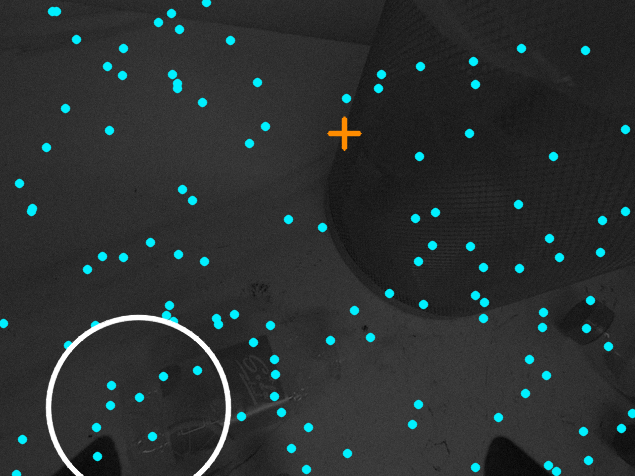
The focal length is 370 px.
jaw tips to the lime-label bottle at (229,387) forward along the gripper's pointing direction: 4.3 inches
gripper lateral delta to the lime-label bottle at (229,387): Left 1.8 inches
